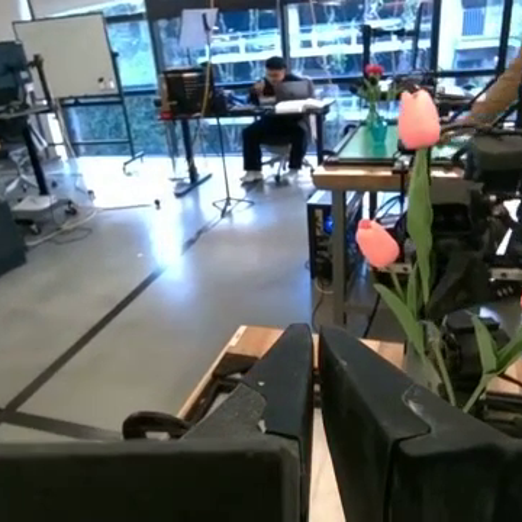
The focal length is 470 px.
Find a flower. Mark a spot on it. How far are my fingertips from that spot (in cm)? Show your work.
Where the fingertips would meet: at (313, 347), depth ≈ 11.0 cm
Flower: at (418, 121), depth ≈ 37.6 cm
Forward = object depth - fingertip depth = 37.6 - 11.0 = 26.6 cm
Right of the fingertips ≈ 10.9 cm
Down from the fingertips ≈ -13.5 cm
Straight-line distance = sqrt(forward^2 + right^2 + down^2) = sqrt(26.6^2 + 10.9^2 + (-13.5)^2) = 31.8 cm
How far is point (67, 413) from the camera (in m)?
1.947
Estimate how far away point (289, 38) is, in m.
4.586
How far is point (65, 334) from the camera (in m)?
2.509
